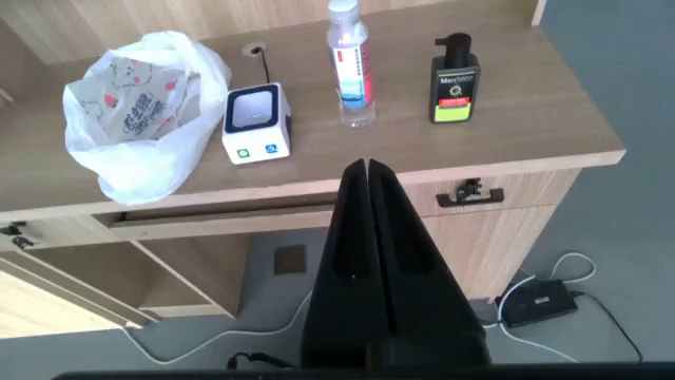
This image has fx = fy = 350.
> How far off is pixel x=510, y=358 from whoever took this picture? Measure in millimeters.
Its depth is about 1025 mm.
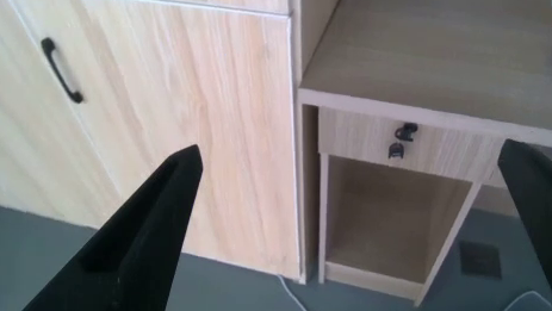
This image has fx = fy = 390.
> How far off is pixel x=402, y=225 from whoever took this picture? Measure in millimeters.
Its depth is about 971 mm.
